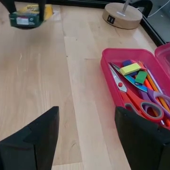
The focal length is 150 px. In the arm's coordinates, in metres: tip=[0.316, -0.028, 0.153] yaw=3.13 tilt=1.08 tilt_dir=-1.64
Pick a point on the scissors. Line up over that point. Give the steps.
Scissors: at (147, 106)
Spot straight below the gripper: (66, 169)
Error right in the picture ≈ 0.160 m
Error up in the picture ≈ 0.116 m
Picture right, in the arm's axes = (cos(yaw), sin(yaw)) = (cos(3.13), sin(3.13)) = (-1.000, 0.012)
Picture up, in the arm's axes = (-sin(yaw), cos(yaw)) = (-0.012, -1.000)
Move = error right × picture right + error up × picture up = 0.160 × (-1.000, 0.012) + 0.116 × (-0.012, -1.000) = (-0.161, -0.114) m
Target = tip + move = (0.316, -0.028) + (-0.161, -0.114) = (0.155, -0.142) m
Length of the move = √((-0.161)² + (-0.114)²) = 0.197 m
Lined up to begin with (within 0.02 m)? 0.197 ≥ 0.02, so no
